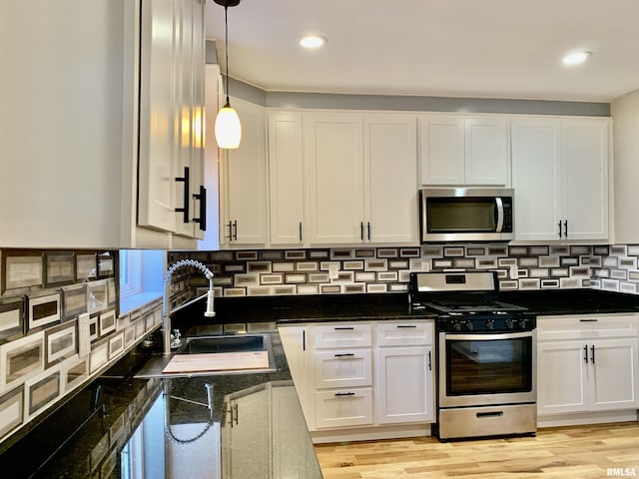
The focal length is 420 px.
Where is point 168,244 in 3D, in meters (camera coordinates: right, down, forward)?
(-0.36, 0.01, 1.00)

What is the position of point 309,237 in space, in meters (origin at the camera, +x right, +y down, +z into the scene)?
(-0.08, -0.02, 3.09)

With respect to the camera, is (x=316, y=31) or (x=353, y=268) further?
(x=353, y=268)

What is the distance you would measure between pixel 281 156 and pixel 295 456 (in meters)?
2.39

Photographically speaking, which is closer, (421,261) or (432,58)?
(432,58)

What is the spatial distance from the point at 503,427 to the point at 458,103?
2.41 meters

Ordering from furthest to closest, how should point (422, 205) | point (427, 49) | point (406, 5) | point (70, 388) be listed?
point (422, 205) → point (427, 49) → point (406, 5) → point (70, 388)

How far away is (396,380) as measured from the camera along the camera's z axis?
2912 millimetres

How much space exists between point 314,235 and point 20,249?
2.31 metres

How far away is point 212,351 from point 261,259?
3.72 feet

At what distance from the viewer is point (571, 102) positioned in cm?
340

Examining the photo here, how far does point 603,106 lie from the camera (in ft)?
11.3

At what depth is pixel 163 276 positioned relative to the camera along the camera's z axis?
2.14 metres

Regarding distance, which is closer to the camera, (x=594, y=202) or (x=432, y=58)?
(x=432, y=58)

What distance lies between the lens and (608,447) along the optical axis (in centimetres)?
280

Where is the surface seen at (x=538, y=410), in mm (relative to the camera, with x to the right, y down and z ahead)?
(1564, 1222, 3002)

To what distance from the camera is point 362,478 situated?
2457mm

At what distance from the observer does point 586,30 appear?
7.48 feet

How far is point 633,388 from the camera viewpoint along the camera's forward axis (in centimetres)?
313

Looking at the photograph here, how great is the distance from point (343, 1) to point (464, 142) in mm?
1662

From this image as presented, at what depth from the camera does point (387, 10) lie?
6.79 ft

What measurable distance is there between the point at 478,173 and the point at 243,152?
5.92 feet

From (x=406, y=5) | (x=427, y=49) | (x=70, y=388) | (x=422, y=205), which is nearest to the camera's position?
(x=70, y=388)
